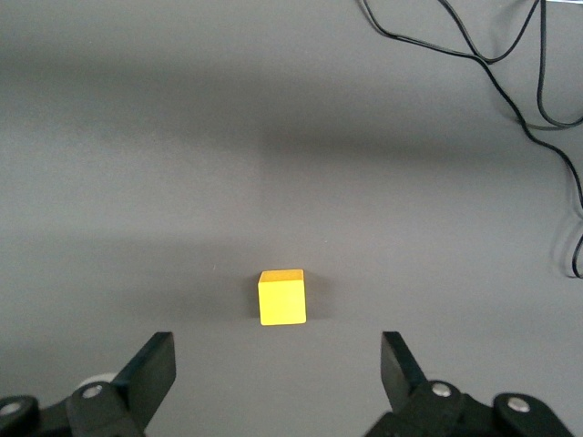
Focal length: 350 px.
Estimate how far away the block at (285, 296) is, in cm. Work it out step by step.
Physical span ≈ 5.3 cm
Endpoints: (257, 298), (306, 296)
Span in pixels = √((306 - 257)² + (298 - 296)²) = 49 px
Distance from the camera = focal length · physical span / span in pixels = 350 · 5.3 / 49 = 37.9 cm
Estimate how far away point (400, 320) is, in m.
0.440
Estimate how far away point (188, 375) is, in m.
0.449
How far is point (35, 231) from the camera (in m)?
0.431
